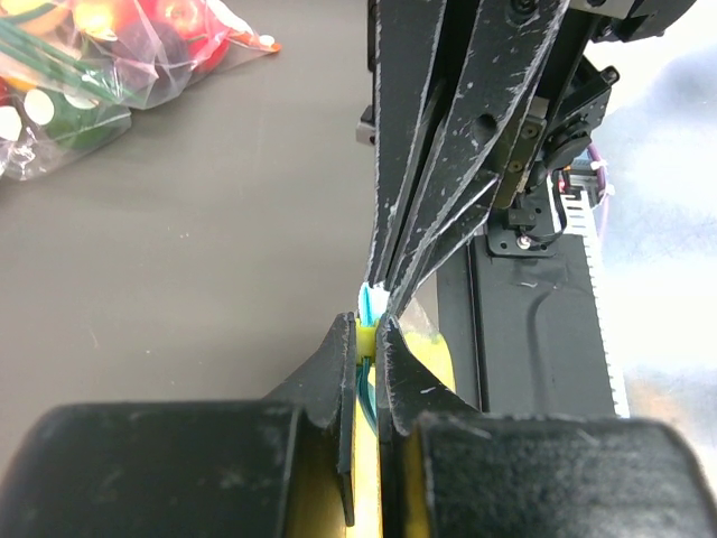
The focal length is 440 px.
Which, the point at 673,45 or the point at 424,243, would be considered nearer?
the point at 424,243

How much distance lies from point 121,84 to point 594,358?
1.498ft

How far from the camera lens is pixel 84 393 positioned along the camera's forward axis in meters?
0.355

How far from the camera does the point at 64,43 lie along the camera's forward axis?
36.2cm

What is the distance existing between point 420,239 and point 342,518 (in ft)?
0.303

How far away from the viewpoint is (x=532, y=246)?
427 millimetres

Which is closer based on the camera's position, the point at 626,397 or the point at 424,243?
the point at 424,243

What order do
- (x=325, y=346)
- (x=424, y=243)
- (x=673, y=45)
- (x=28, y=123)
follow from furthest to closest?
(x=673, y=45), (x=28, y=123), (x=424, y=243), (x=325, y=346)

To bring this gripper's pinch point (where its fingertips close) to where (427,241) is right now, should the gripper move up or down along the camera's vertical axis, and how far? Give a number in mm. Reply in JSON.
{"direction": "up", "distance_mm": 29}

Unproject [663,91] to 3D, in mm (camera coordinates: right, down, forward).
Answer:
(366, -218, 529)

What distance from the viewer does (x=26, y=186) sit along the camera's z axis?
0.412 m

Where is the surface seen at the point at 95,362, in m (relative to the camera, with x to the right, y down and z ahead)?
(-0.225, 0.078, 0.364)

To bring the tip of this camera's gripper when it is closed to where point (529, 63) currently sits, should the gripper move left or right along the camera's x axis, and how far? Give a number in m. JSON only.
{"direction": "right", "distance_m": 0.044}

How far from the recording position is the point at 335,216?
43.1cm

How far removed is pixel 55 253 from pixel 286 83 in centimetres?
28.7

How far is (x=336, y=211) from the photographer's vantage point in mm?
434

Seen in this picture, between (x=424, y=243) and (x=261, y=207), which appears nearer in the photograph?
(x=424, y=243)

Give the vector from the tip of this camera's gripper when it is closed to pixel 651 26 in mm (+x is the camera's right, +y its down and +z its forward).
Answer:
(144, -142, 69)

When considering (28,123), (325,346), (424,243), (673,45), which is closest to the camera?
(325,346)

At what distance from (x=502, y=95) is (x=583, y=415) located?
0.113 m

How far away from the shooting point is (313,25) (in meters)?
0.517

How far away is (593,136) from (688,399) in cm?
29.0

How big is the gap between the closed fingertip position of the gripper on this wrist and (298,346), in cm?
24.7

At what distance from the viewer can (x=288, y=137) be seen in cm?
45.8

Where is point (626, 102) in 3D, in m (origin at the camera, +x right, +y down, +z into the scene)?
(0.313, -0.199, 0.516)

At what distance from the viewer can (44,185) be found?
0.414 meters

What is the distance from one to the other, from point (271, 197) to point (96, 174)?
17.2cm
